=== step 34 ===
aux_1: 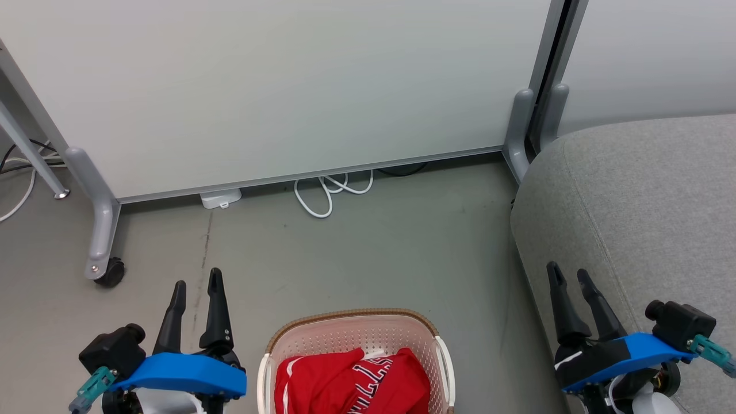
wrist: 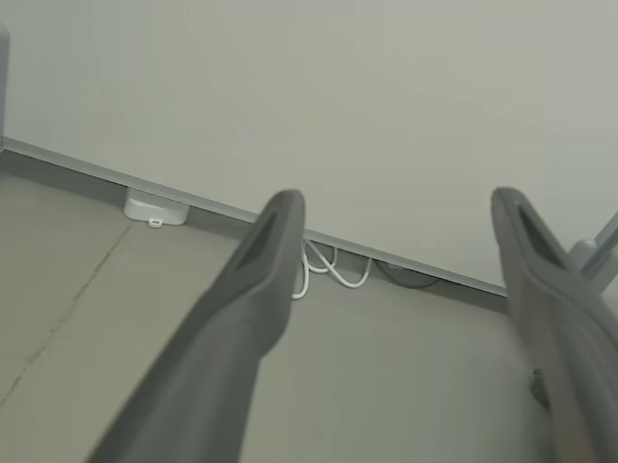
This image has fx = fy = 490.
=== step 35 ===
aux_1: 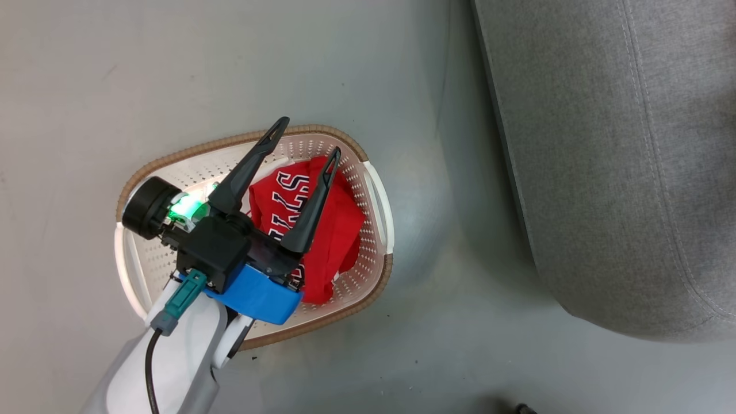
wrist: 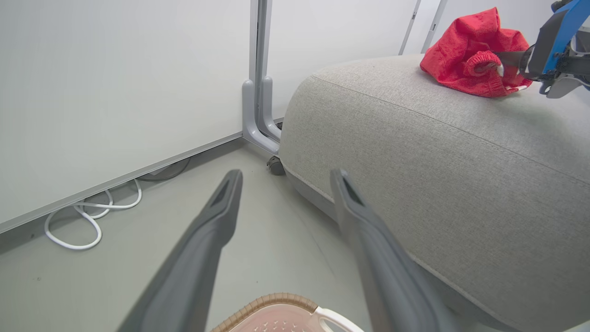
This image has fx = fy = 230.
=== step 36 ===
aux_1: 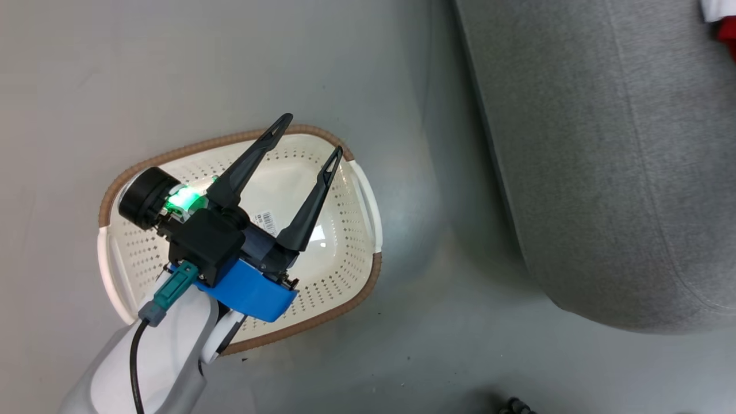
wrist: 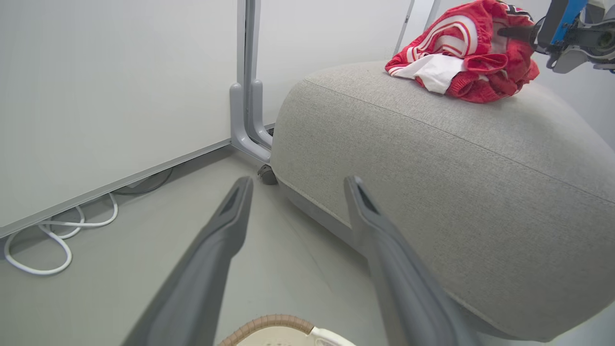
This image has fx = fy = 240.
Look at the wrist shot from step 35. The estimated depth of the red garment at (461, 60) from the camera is 349 millimetres.
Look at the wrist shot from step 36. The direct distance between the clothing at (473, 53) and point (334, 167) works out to 276 millimetres.
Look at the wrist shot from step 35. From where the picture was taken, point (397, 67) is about 444 millimetres away.
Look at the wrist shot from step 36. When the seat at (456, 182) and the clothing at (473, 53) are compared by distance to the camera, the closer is the seat.
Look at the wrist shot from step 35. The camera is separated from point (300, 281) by 450 millimetres.
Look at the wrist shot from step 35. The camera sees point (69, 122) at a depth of 388 millimetres.
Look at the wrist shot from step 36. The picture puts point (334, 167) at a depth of 412 millimetres.
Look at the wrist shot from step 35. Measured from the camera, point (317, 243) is 526 millimetres away.
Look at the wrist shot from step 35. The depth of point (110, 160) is 474 millimetres.
